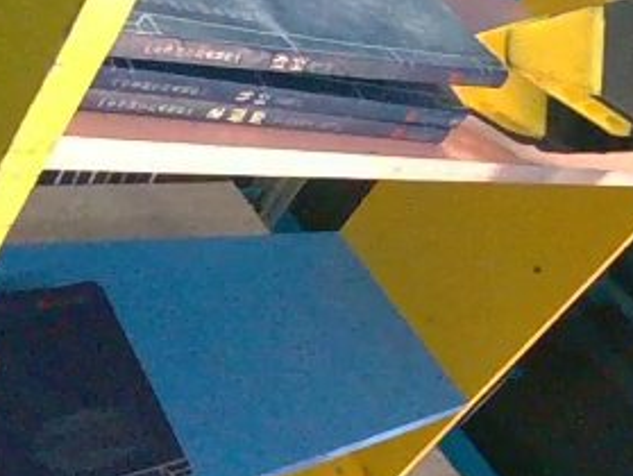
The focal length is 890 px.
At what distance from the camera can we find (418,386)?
0.713 m

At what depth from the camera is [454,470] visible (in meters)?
0.899

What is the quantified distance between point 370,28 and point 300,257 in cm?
44.4

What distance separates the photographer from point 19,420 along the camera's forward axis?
460 millimetres

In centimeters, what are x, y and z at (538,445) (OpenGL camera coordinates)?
(23.5, -22.0, -91.2)

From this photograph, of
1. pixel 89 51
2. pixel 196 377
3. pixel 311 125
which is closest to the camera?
pixel 89 51

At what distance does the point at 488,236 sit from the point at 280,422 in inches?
9.22

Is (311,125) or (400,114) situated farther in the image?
(400,114)

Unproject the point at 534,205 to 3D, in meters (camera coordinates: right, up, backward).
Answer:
(0.173, 0.026, -0.684)

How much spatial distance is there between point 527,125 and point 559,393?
0.559 meters

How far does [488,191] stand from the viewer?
28.04 inches

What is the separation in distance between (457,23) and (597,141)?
0.299ft

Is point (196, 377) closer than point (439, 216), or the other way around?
point (196, 377)

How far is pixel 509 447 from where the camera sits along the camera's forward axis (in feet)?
3.069

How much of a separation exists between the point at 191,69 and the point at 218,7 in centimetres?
2.3

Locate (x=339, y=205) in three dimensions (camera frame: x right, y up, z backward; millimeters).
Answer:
(29, 38, -1038)

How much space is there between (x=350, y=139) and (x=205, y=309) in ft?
1.096

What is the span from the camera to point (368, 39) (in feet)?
1.037

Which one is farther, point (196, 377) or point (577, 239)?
point (577, 239)

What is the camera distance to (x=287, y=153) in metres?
0.302

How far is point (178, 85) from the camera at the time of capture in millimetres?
265

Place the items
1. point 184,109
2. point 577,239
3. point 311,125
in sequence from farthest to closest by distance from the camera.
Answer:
point 577,239
point 311,125
point 184,109

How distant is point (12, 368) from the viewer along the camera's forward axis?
0.477 metres
